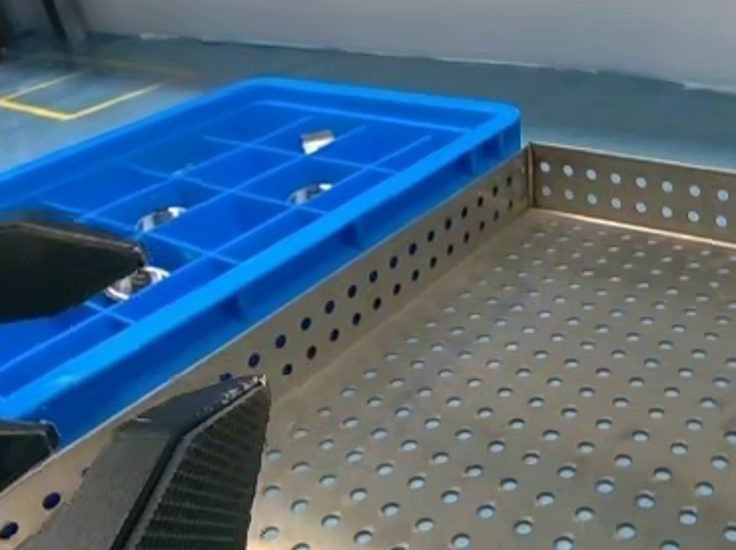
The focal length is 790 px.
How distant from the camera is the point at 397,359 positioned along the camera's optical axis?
14.63 inches

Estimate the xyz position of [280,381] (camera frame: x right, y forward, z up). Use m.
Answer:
(-0.039, 0.354, -0.048)

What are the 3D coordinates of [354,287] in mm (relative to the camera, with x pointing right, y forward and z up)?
(-6, 380, -7)

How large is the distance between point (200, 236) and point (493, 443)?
23.1 centimetres

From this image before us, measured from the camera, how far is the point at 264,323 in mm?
340

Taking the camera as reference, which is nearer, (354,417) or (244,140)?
(354,417)

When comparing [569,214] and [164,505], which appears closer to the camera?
[164,505]

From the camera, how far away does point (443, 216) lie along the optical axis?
42.3 cm

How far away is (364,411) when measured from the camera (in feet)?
1.12

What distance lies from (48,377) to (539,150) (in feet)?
1.03

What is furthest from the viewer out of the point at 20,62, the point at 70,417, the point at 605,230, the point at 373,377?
the point at 20,62

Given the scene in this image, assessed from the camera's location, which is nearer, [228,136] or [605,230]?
[605,230]

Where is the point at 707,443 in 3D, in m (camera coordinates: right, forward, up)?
(0.132, 0.293, -0.066)

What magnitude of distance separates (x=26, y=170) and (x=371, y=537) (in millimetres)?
357

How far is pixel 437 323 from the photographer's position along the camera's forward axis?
0.39 metres

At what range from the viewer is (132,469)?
2.89 inches

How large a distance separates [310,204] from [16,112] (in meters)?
0.57

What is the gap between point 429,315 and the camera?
1.319 ft

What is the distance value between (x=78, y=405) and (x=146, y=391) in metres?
0.04

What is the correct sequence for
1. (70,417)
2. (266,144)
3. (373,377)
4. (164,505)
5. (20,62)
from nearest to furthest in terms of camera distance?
(164,505) → (70,417) → (373,377) → (266,144) → (20,62)

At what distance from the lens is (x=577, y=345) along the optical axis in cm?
36.0

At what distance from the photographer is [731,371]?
328 mm

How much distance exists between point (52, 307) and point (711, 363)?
266 millimetres
